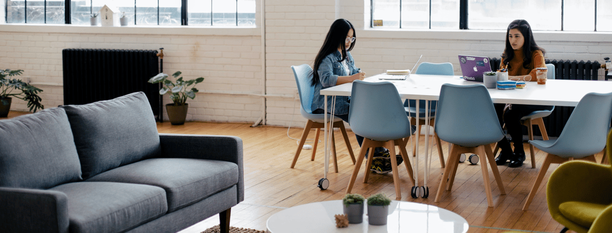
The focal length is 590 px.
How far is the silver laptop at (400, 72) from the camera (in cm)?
454.7
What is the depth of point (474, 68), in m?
4.301
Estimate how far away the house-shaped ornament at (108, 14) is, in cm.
729.3
